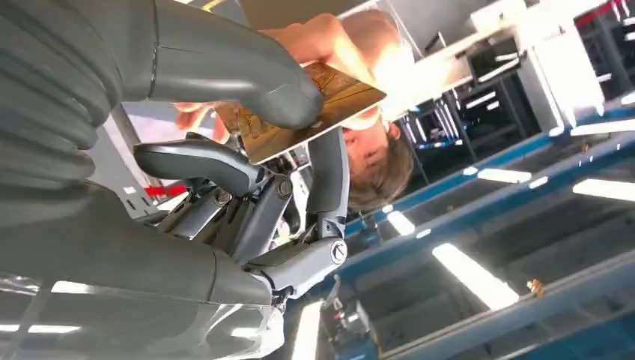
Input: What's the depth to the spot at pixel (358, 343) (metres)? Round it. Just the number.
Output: 2.07
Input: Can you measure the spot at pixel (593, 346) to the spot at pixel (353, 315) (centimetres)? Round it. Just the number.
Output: 134
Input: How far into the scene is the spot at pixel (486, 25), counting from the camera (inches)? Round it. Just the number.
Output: 85
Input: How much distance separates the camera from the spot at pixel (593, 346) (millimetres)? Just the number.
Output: 1787
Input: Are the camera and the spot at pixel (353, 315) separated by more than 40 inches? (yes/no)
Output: Yes.
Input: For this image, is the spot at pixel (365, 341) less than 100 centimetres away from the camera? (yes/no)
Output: No.
